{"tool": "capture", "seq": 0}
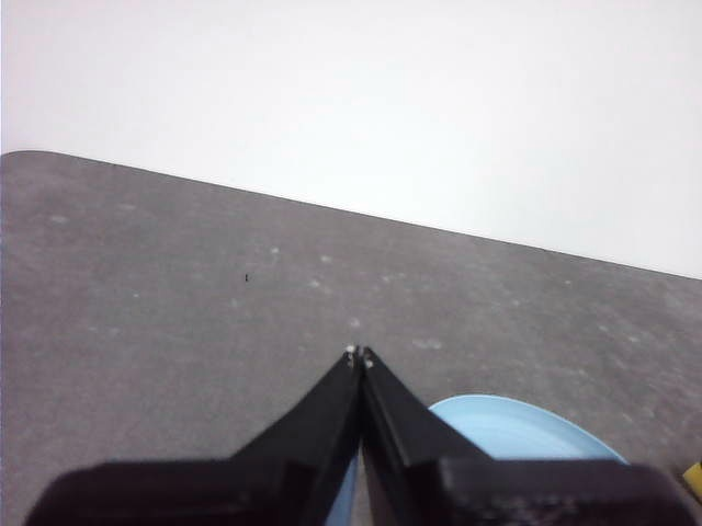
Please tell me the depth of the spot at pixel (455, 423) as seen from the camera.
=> 15.7 inches or so.
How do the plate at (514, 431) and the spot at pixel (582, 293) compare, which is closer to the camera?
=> The plate at (514, 431).
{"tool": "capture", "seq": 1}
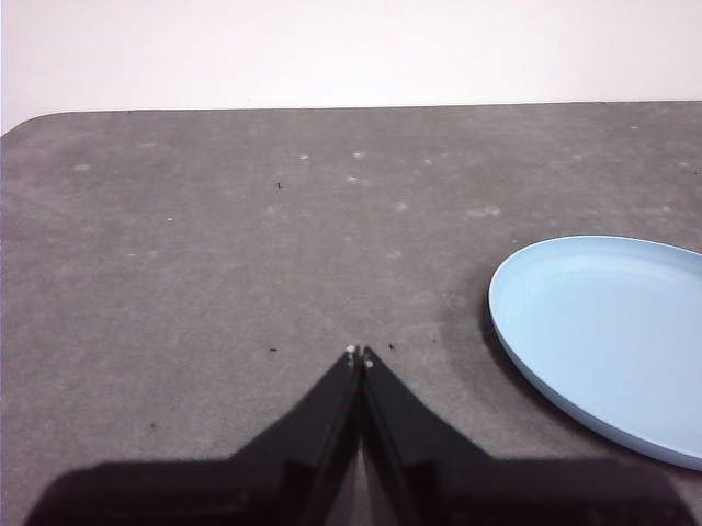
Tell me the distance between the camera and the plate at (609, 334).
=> It's 12.5 inches away.
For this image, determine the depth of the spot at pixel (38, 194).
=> It's roughly 18.8 inches from the lens.
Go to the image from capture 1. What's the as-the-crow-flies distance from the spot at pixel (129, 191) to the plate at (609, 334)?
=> About 17.0 inches.
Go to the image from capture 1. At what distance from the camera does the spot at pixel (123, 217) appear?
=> Somewhere near 17.4 inches.
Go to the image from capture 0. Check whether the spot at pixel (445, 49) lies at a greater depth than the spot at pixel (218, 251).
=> Yep.
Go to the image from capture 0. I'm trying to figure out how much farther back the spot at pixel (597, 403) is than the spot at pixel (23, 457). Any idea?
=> Looks like 8.4 inches.
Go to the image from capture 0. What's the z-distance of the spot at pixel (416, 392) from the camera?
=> I'd say 17.4 inches.
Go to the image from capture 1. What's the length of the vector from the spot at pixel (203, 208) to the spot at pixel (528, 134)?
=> I'd say 17.1 inches.
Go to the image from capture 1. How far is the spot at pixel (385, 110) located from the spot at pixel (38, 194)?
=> 18.2 inches or so.
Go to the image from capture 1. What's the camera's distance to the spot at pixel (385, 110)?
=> Its depth is about 29.1 inches.
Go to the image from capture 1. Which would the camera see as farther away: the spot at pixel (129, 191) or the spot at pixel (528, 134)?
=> The spot at pixel (528, 134), by depth.
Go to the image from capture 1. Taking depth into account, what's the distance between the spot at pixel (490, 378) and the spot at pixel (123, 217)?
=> Just about 13.4 inches.
